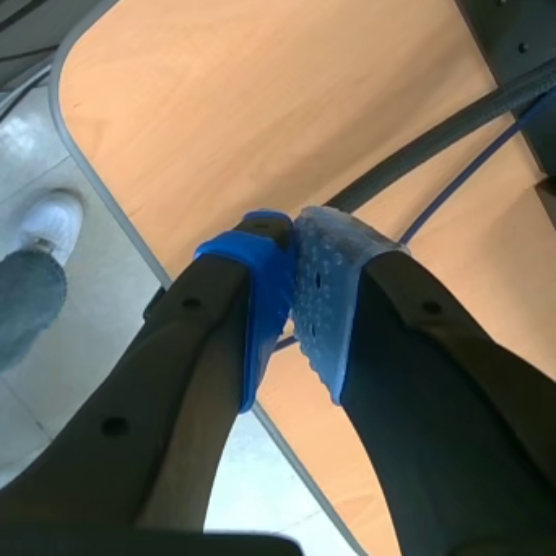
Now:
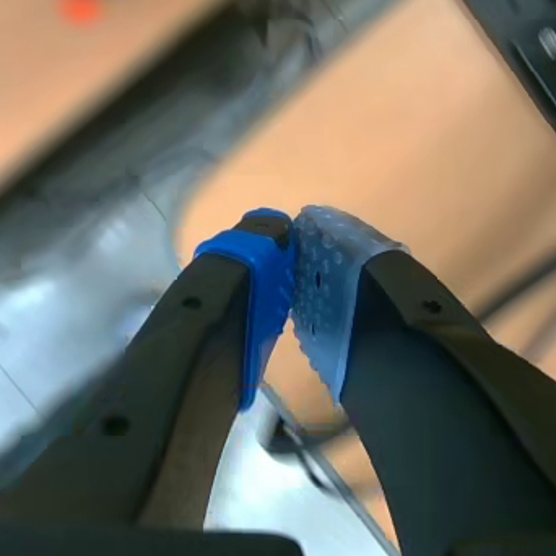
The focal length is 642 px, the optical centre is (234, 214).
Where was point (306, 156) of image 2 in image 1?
[199, 5]
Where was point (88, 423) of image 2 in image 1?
on the gripper
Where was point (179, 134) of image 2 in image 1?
[88, 7]
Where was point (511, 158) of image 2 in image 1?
[409, 25]
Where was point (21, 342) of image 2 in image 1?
out of view
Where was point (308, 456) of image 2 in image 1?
hidden
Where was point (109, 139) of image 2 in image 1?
out of view
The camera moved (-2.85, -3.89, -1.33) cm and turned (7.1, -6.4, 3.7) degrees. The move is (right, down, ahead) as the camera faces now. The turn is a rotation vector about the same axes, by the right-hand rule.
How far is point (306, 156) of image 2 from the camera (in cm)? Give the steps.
In image 1: (199, 5)
Lens distortion: small
Corrected for the turn = (199, 5) rotated by (-7.1, 6.4, -3.7) degrees = (260, 90)
Disparity in y = 90 - 156 = -66 px
Pixels from centre = 90 - 214 = -124 px
Depth = (focal length × move down - pixels from centre × move ahead) / disparity = (642 × (-3.89) - (-124) × (-1.33)) / (-66) = (-2497.38 - 164.92) / (-66) = -2662.3 / (-66) = 40.3 cm
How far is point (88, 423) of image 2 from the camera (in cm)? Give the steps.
In image 1: it moves with the camera, so can't triangulate
Estimated depth ≈ 6.9 cm
